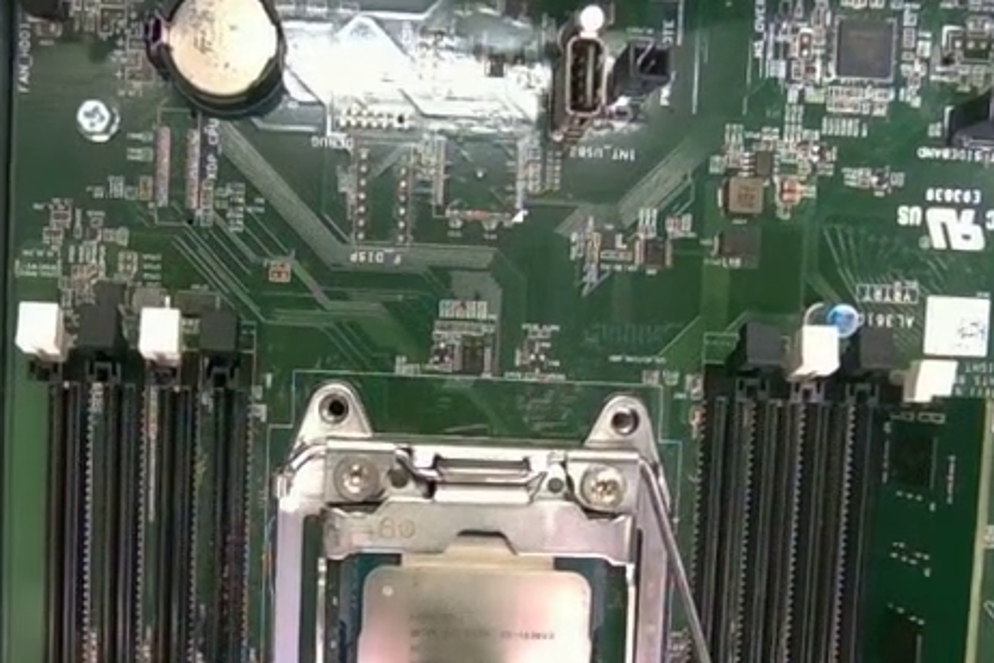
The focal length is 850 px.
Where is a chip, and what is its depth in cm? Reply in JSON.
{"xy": [865, 39], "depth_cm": 16.7}
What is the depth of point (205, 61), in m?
0.156
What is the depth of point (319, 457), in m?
0.163
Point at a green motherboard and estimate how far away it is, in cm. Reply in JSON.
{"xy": [407, 233], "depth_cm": 16.5}
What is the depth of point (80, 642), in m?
0.164
